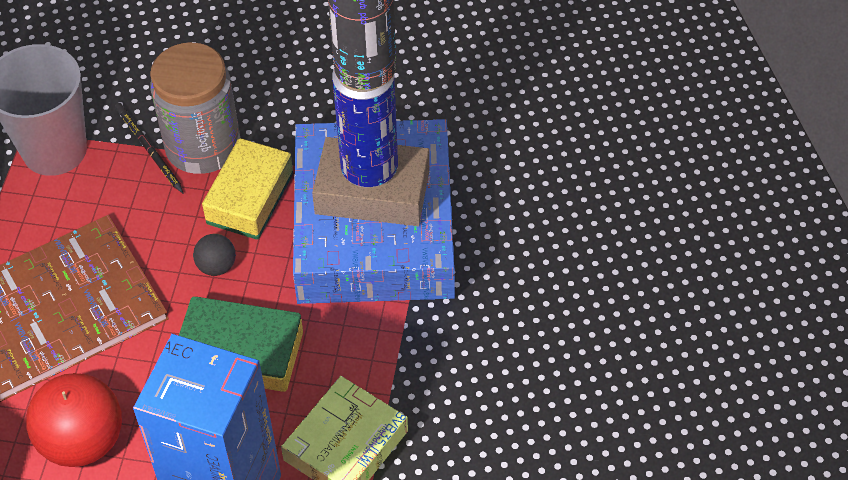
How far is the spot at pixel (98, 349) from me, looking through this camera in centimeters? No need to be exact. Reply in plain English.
Estimated at 147 centimetres.
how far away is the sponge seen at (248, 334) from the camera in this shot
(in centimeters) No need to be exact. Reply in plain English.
That's 144 centimetres.
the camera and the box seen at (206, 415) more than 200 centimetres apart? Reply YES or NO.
NO.
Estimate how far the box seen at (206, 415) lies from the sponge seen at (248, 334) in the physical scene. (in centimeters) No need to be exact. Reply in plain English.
About 24 centimetres.
